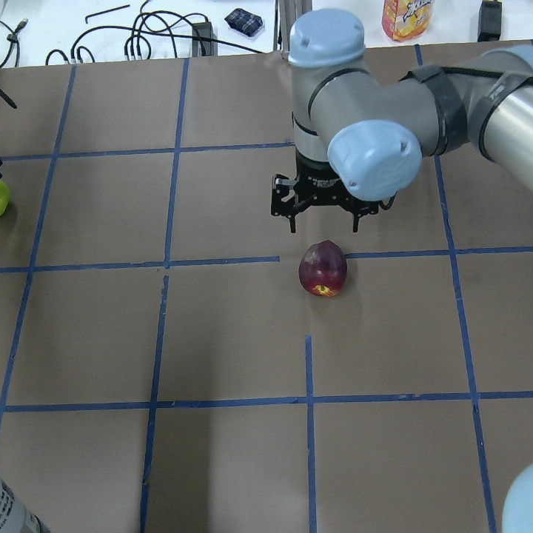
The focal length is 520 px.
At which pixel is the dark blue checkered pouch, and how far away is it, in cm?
(245, 23), 121.2 cm
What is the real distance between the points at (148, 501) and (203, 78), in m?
0.794
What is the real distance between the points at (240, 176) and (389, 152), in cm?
54.8
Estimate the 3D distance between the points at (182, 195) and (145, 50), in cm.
43.8
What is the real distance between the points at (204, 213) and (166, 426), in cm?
37.3
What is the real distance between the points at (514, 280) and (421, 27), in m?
0.641
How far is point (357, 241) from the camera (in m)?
0.894
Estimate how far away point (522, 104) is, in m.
0.431
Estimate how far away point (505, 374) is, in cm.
78.4
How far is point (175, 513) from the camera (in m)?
0.733
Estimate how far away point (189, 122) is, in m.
1.021
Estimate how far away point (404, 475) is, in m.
0.738
